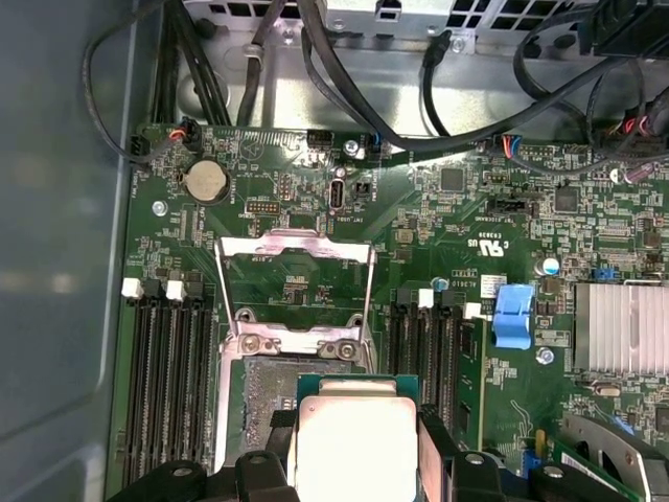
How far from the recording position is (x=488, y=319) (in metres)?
0.204

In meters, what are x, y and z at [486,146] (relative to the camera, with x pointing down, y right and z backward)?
(-0.054, 0.077, -0.207)

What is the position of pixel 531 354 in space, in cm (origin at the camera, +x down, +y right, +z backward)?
(4.8, 9.8, -20.2)

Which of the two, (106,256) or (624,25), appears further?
(106,256)

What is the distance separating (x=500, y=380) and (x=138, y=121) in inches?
8.85

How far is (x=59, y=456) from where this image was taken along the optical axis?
0.168 meters

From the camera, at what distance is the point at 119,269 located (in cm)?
20.4

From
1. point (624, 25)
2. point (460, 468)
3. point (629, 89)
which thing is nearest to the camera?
point (460, 468)

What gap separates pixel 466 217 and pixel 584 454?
0.113 m

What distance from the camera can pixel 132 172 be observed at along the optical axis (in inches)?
8.26

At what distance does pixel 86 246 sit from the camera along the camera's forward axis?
0.583 feet

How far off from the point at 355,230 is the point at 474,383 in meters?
0.088

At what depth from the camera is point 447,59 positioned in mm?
227

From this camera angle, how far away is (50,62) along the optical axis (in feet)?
0.490

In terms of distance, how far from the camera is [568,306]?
0.204 meters

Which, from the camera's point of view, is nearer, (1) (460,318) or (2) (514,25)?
(1) (460,318)

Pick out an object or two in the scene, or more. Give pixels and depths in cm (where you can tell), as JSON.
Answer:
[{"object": "cover", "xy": [298, 241]}, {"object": "green board", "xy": [313, 166], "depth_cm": 20.8}]

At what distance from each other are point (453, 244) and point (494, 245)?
0.069ft
